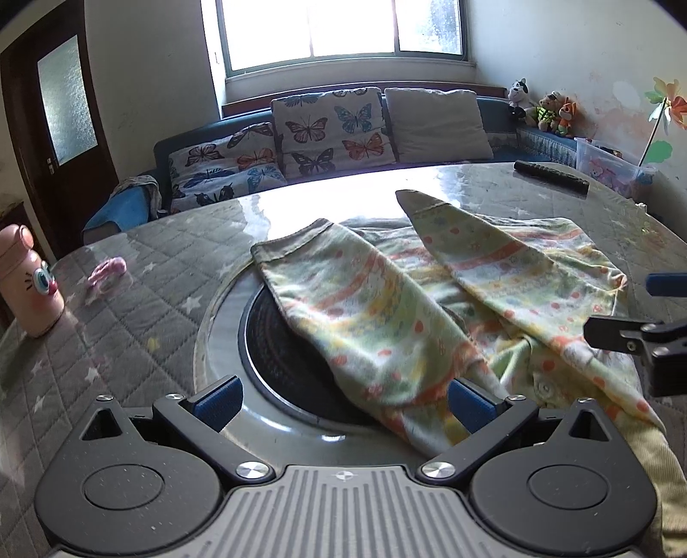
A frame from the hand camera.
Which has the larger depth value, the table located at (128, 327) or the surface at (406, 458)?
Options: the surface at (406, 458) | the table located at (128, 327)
the table located at (128, 327)
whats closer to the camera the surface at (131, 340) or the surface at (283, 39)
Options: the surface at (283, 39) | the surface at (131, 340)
the surface at (131, 340)
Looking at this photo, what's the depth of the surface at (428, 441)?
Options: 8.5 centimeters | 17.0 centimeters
17.0 centimeters
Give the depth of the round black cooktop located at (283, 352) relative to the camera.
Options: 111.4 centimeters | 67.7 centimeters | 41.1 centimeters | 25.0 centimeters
25.0 centimeters
